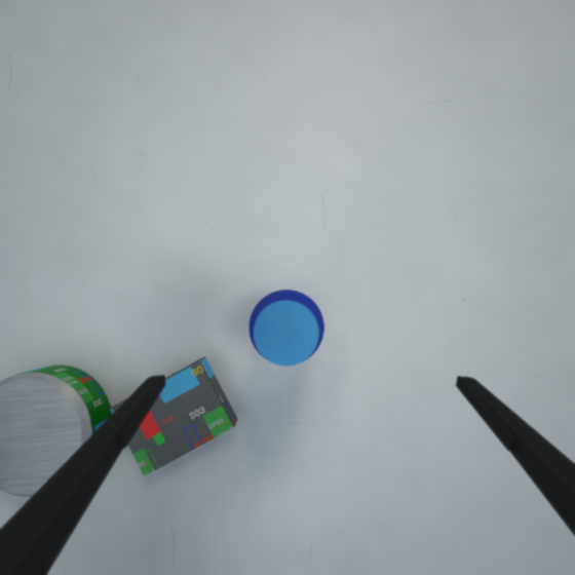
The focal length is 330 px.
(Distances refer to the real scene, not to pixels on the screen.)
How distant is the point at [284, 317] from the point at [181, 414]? roughly 14.3 cm
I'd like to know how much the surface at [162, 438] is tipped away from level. roughly 0°
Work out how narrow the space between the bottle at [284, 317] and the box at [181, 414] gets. roughly 4.9 cm
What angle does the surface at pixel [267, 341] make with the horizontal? roughly 0°
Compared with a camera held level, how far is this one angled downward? roughly 87°
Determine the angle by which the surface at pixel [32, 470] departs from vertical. roughly 90°
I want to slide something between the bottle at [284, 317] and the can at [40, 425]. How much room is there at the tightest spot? roughly 13.0 cm
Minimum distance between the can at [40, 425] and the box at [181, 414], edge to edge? roughly 0.6 cm
